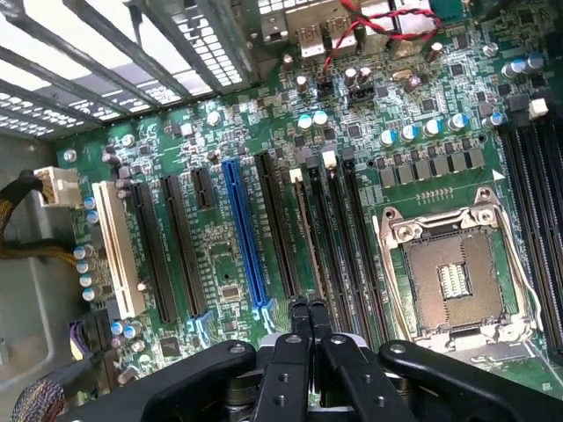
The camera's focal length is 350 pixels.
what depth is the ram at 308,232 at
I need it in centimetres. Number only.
21
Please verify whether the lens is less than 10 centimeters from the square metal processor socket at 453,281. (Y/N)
N
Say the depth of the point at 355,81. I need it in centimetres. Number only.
21
